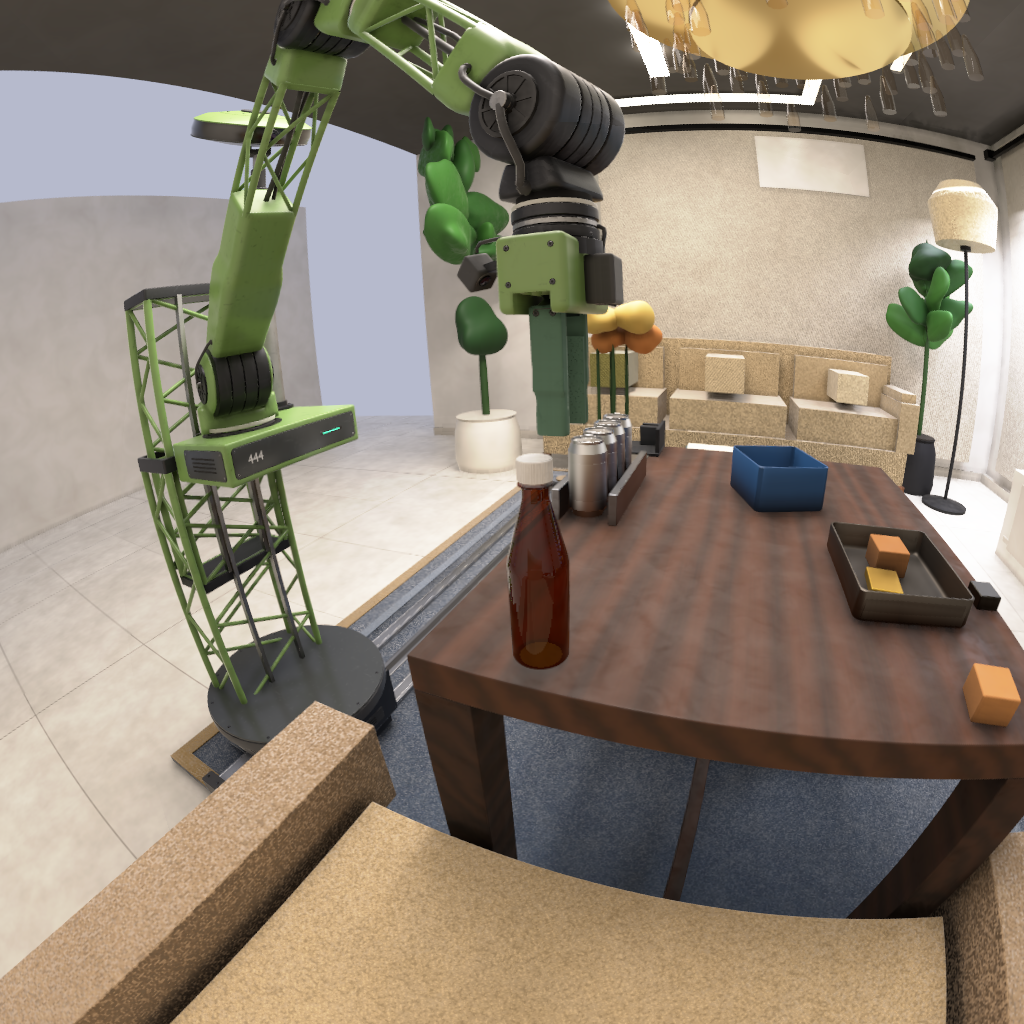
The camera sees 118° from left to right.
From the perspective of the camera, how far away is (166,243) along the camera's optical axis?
3721 millimetres

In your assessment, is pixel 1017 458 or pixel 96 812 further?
pixel 1017 458

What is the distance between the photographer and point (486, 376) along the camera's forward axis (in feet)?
11.82

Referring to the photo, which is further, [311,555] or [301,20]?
[311,555]

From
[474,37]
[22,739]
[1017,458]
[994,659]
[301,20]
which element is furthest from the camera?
[1017,458]

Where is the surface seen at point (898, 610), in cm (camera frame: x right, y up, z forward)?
(37.3, -9.5, 37.4)

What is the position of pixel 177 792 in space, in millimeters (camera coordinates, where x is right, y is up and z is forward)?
(-930, -780, 1012)

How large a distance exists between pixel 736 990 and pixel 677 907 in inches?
4.33

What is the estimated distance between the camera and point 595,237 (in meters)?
0.31

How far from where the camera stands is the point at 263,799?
1.381 ft

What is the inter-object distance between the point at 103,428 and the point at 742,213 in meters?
5.82

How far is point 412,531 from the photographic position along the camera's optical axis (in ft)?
8.85

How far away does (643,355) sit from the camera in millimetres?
3473

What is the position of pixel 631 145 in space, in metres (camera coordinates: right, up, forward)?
(0.961, 2.947, 3.175)

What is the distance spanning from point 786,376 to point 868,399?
0.65 m

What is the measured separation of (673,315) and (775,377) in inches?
38.22

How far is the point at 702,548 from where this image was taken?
0.57 metres

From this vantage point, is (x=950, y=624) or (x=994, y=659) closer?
(x=994, y=659)

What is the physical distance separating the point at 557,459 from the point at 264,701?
3.14 m

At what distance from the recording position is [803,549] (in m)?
0.55

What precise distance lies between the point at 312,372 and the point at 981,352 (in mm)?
7258

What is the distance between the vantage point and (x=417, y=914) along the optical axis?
0.37 m

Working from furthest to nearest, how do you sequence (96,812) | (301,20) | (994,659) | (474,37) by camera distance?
(96,812) → (301,20) → (994,659) → (474,37)
